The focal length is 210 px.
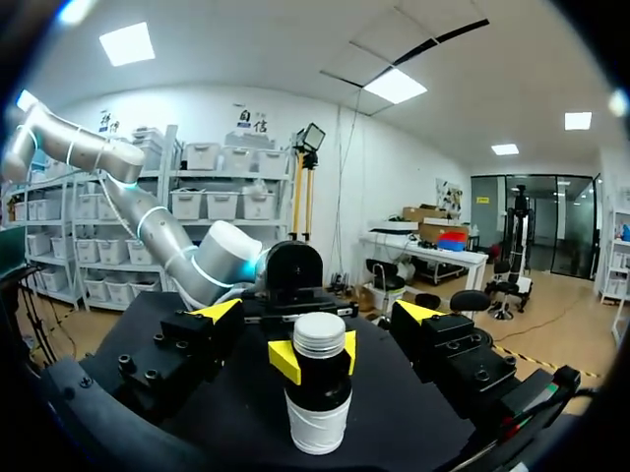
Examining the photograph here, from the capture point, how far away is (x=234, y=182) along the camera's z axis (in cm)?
199.2

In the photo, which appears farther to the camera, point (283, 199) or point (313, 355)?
point (283, 199)

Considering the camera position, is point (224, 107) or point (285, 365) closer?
point (285, 365)

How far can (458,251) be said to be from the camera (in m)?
1.652

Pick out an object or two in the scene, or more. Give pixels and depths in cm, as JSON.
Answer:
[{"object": "cap", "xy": [320, 333], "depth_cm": 13.8}]

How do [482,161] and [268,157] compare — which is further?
[482,161]

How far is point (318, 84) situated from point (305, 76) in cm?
21.4

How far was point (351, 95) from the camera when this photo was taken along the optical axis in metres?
2.274

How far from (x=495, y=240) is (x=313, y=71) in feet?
17.558

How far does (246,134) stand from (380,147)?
1956 millimetres

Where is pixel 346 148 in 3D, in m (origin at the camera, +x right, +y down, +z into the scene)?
(0.347, -1.144, 2.634)

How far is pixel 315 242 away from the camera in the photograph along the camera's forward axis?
8.409 ft

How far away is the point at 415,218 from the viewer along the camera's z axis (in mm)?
2926

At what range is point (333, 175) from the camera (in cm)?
258.3

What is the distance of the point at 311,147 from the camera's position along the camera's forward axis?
70.10 inches

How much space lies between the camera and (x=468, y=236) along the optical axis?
2.874 meters

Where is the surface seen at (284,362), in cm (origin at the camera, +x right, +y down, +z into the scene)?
(-2.8, 10.2, 14.0)

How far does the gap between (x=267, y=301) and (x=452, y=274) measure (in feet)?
12.261
